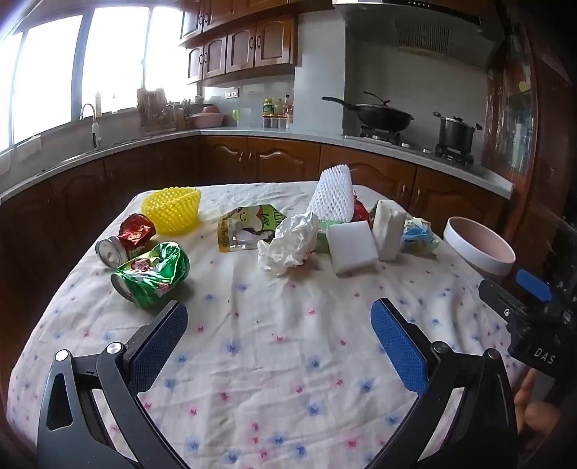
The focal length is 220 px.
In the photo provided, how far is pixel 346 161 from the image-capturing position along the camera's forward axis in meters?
0.935

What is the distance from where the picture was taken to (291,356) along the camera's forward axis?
0.569 feet

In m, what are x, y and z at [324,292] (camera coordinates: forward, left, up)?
(0.246, -0.054, -0.063)

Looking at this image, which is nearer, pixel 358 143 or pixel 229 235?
pixel 229 235

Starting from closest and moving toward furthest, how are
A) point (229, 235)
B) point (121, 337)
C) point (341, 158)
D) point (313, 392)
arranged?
point (313, 392)
point (121, 337)
point (229, 235)
point (341, 158)

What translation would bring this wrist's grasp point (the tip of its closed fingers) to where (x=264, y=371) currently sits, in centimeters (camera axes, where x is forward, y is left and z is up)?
(2.9, 1.1, -7.6)

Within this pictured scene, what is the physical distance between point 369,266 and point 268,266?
0.459ft

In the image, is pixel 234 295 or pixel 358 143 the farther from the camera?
pixel 358 143

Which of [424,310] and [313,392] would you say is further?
[424,310]

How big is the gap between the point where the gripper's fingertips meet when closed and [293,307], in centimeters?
10.3

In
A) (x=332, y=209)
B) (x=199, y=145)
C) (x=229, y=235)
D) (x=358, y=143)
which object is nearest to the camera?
(x=229, y=235)

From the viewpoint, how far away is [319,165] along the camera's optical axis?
3.344 ft

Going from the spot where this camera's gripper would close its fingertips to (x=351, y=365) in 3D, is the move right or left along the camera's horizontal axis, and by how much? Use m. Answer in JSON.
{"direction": "right", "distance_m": 0.064}

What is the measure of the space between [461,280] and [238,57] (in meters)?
1.796

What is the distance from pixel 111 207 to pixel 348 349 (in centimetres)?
133.4

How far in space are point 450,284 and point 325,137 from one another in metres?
0.874

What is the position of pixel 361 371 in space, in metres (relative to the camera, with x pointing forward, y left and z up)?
(0.157, -0.072, -0.116)

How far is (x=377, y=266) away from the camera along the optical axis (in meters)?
0.289

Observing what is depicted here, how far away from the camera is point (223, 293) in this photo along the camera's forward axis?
0.784ft

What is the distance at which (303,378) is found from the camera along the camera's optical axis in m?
0.154

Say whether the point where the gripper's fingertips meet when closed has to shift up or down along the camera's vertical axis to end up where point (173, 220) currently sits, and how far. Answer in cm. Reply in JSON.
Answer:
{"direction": "up", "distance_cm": 6.1}

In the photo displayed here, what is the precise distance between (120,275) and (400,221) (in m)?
0.339

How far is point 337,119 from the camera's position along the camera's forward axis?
44.75 inches

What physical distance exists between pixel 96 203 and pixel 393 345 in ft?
4.455

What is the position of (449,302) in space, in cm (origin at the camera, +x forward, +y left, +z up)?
(21.2, -21.8, -8.3)

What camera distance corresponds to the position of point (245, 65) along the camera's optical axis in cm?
123.3

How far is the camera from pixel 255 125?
158.3cm
